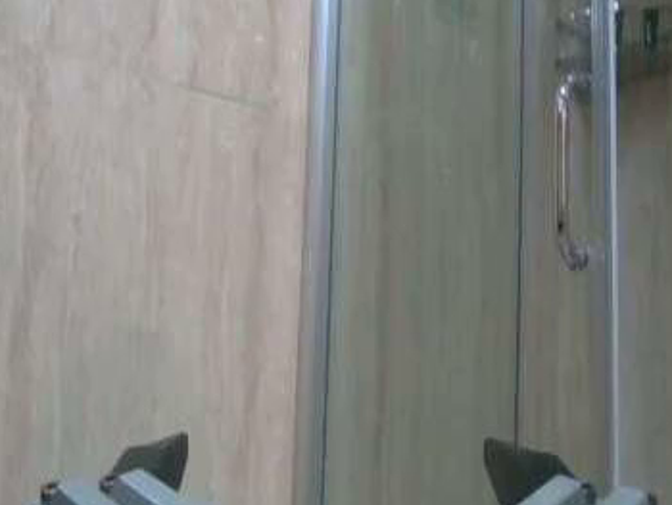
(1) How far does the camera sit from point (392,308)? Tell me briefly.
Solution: About 87.3 cm from the camera.
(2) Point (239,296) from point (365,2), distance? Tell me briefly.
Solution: 41.5 cm or so.
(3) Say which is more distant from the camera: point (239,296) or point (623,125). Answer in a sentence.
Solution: I think point (623,125).
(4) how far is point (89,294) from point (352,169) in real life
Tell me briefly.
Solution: Best guess: 41.9 cm.
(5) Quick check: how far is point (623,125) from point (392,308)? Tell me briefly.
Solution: Looks like 92.2 cm.
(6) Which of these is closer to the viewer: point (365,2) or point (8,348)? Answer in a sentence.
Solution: The nearer one is point (8,348).
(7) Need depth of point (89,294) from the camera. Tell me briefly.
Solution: 80.0 cm, roughly.
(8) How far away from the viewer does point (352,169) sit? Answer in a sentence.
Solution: I'd say 98.6 cm.
